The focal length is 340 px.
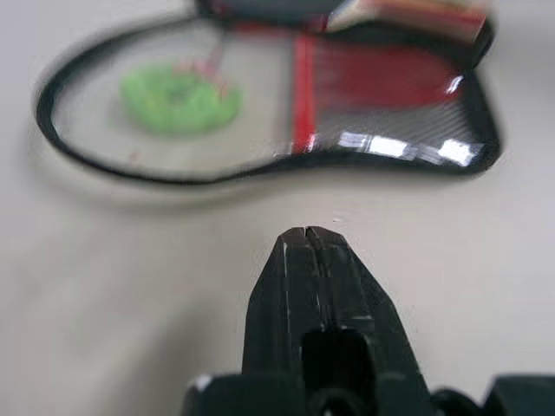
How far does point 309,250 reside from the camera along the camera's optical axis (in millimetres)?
77

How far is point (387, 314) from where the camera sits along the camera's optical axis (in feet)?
0.214

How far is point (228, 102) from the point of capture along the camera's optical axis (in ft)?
0.628

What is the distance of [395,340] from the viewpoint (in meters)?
0.061

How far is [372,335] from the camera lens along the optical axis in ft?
0.196

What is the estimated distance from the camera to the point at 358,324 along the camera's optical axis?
61 millimetres

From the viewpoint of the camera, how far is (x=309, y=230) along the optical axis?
0.091 metres

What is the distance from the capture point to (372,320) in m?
0.063

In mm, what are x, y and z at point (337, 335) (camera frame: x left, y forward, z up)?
(-11, 60, -22)

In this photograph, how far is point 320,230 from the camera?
92 millimetres
